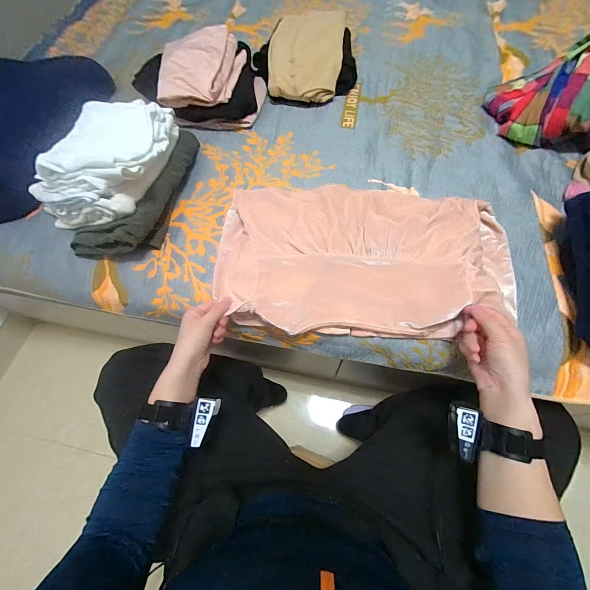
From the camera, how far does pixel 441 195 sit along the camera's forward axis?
1.878 ft

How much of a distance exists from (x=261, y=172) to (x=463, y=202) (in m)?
0.419

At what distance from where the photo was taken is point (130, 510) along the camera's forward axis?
324mm

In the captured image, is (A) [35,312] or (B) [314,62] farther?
(A) [35,312]

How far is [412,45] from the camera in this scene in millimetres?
805

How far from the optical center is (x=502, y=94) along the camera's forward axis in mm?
660

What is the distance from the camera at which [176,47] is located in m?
0.635

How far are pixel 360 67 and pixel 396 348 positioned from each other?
78.0 cm

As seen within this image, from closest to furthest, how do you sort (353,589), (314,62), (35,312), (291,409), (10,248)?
(353,589) → (10,248) → (314,62) → (291,409) → (35,312)

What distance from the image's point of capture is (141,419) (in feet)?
1.220

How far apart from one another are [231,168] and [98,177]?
264 millimetres

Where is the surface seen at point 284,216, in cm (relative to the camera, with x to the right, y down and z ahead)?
(-1.9, -14.7, 52.5)

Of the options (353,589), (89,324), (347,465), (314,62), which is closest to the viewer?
(353,589)

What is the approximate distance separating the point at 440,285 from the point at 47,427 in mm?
1280

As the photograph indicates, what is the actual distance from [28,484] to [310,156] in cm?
130.0

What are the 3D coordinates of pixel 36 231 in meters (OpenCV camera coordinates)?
(-0.542, -0.133, 0.586)

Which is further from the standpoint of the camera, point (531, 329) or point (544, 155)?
point (544, 155)

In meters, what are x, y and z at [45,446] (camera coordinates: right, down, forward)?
(-0.831, 0.504, 0.933)

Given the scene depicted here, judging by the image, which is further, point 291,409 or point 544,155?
point 291,409

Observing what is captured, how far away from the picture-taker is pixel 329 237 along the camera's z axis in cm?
49.5

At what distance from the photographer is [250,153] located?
2.155ft

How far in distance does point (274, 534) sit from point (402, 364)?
12.70 inches

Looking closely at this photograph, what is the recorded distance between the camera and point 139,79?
25.28 inches
